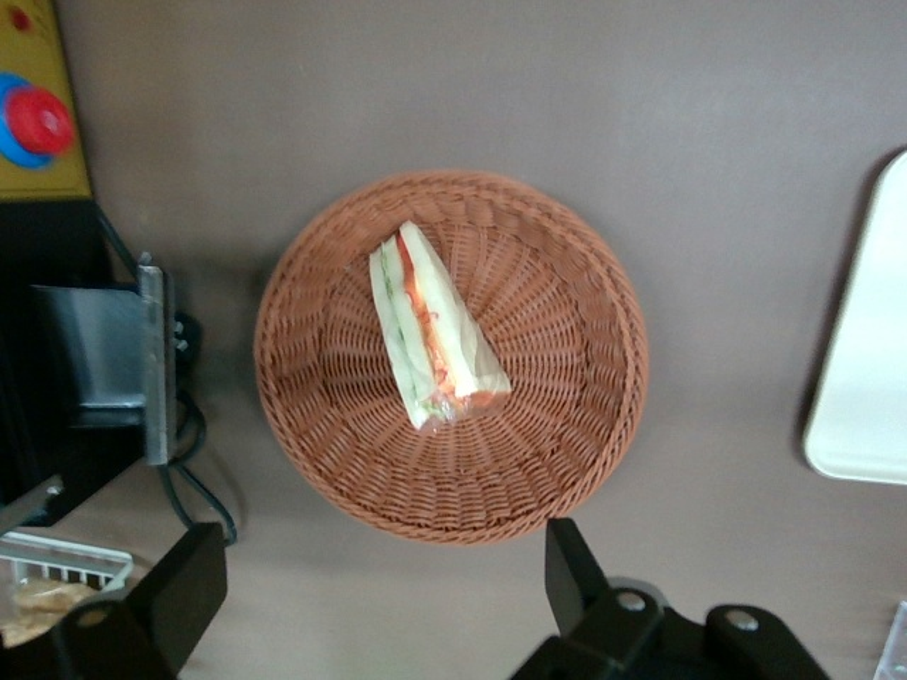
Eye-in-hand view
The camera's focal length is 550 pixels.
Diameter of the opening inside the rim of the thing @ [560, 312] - 273 millimeters
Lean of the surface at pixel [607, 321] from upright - 25°
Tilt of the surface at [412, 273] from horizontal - 48°
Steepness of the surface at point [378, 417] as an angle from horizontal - 4°
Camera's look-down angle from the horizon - 73°
